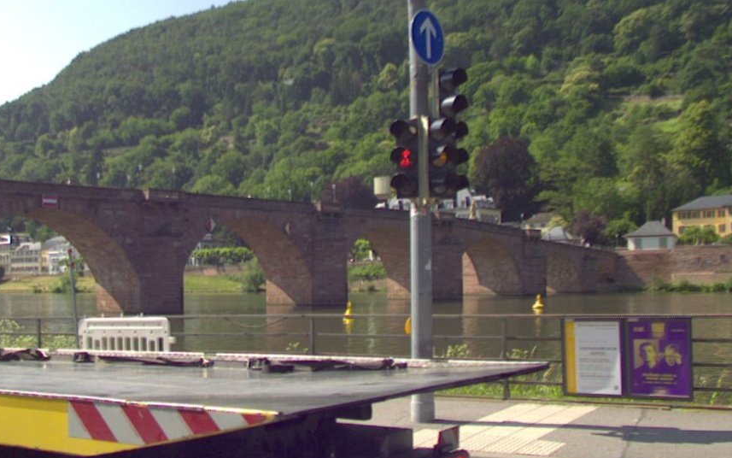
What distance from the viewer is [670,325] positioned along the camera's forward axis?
33.8ft

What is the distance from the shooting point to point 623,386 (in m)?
10.5

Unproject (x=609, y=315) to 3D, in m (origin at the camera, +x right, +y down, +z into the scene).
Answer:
(2.72, 1.00, 10.55)

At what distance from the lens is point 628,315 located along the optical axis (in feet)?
34.4

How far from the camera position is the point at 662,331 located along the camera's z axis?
10337 millimetres

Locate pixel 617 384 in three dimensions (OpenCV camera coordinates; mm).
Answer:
(2819, 1765, 10489)

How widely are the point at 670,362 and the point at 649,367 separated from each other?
0.73 feet

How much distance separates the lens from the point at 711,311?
10.2 m

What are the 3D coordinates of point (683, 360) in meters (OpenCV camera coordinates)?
(3.44, 1.44, 10.26)

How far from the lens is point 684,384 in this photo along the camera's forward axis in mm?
10232

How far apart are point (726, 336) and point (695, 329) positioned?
1.00ft

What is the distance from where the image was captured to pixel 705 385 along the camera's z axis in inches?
399

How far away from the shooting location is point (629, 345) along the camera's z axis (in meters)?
10.4

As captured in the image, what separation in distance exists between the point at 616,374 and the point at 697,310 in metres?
1.09

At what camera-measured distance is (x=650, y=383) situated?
408 inches
